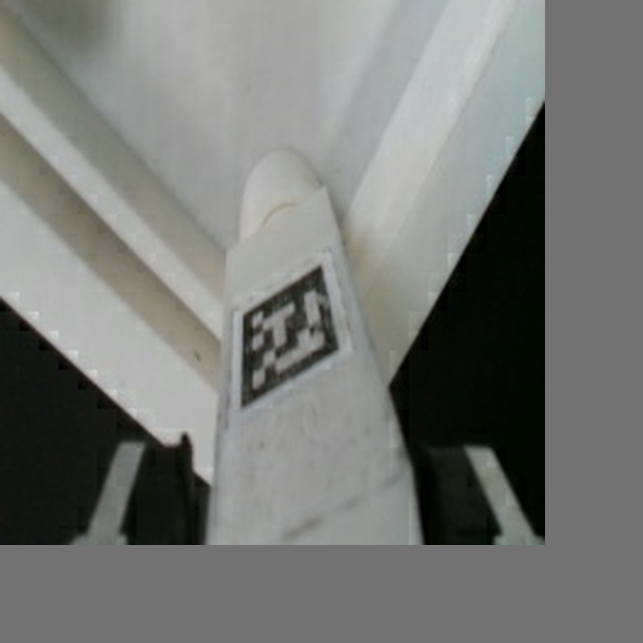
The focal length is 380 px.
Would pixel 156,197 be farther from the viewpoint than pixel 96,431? No.
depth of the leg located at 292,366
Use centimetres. Approximately 7.4 cm.
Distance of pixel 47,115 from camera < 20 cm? Yes.
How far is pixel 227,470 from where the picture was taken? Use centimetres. Approximately 6.5 cm.
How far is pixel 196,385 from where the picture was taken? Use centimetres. Approximately 13.3 cm.
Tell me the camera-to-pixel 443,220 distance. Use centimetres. Approximately 12.7 cm.
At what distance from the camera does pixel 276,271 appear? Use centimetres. Approximately 9.5 cm.
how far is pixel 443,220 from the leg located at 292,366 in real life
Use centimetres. Approximately 7.7 cm.
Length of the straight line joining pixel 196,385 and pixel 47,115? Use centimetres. Approximately 6.5 cm.
